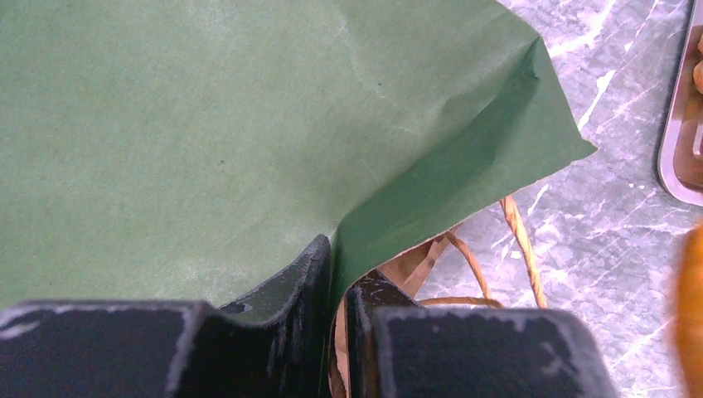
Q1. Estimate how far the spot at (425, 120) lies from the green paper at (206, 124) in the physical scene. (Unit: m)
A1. 0.143 m

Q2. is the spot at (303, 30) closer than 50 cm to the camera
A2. yes

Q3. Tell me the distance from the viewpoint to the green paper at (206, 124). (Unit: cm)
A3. 23.2 cm

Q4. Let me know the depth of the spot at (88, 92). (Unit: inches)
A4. 9.1 in

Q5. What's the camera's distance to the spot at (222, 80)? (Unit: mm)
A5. 232 mm

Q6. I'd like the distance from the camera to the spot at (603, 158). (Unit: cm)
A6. 30.0 cm

